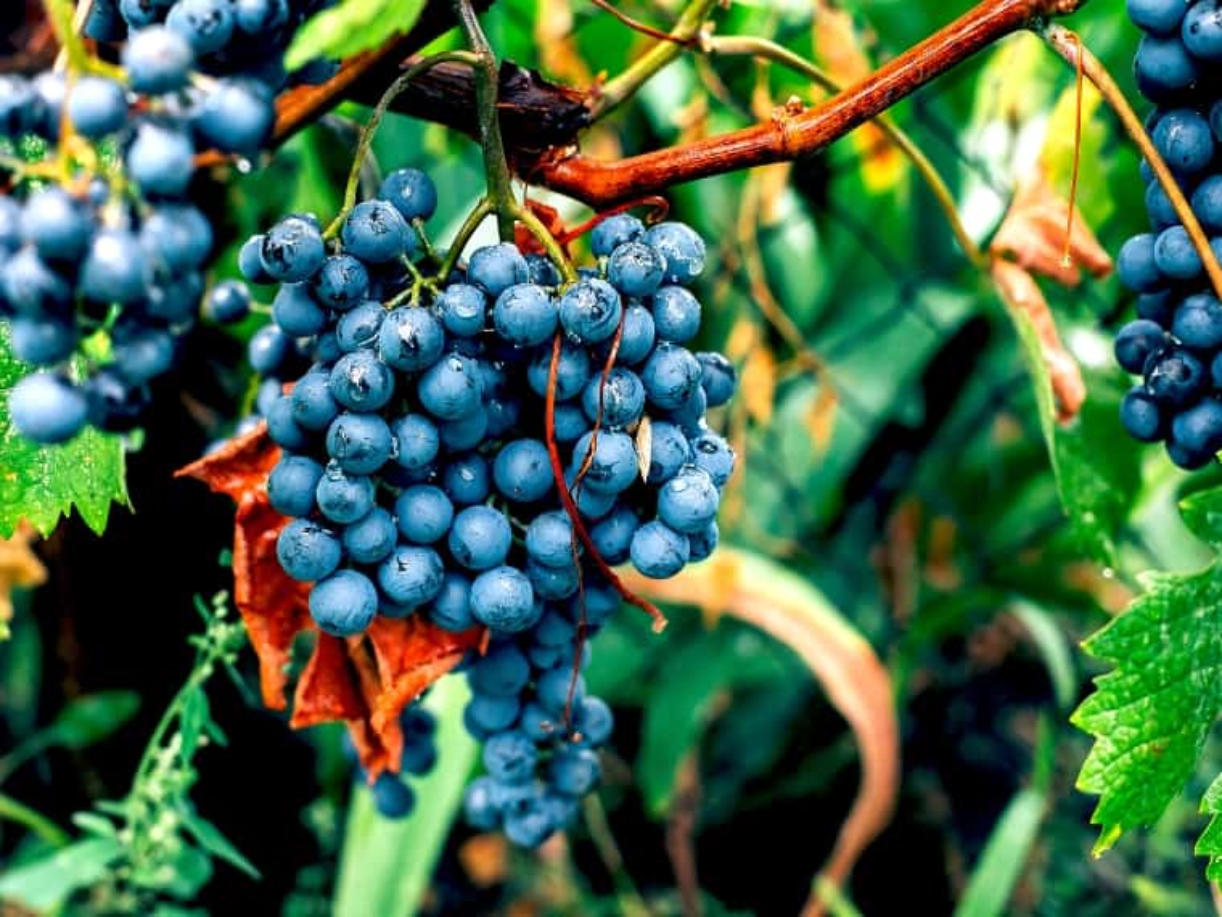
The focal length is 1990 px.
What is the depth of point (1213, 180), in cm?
43.8
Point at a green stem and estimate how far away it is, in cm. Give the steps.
Pixel: (880, 123)
Opposite edges: (719, 36), (986, 258)
Apparent size = √((986 − 719)² + (258 − 36)²) = 347 px
True size ≈ 8.8 cm
Distance from the camera = focal length × true size / apparent size = 1990 × 8.8 / 347 = 50.5 cm
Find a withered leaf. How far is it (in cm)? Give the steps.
Pixel: (283, 615)
Opposite edges: (203, 460), (402, 750)
Apparent size = √((402 − 203)² + (750 − 460)²) = 352 px
True size ≈ 7.9 cm
Distance from the camera = focal length × true size / apparent size = 1990 × 7.9 / 352 = 44.7 cm
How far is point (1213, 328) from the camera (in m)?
0.445
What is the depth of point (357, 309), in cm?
40.2
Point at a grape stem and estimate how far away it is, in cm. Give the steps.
Pixel: (573, 505)
Opposite edges: (553, 338), (656, 631)
Apparent size = √((656 − 553)² + (631 − 338)²) = 311 px
True size ≈ 6.6 cm
Distance from the camera = focal length × true size / apparent size = 1990 × 6.6 / 311 = 42.2 cm
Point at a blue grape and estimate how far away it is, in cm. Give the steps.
Pixel: (47, 407)
Opposite edges: (8, 394), (84, 420)
Apparent size = √((84 − 8)² + (420 − 394)²) = 80 px
True size ≈ 1.4 cm
Distance from the camera = focal length × true size / apparent size = 1990 × 1.4 / 80 = 34.8 cm
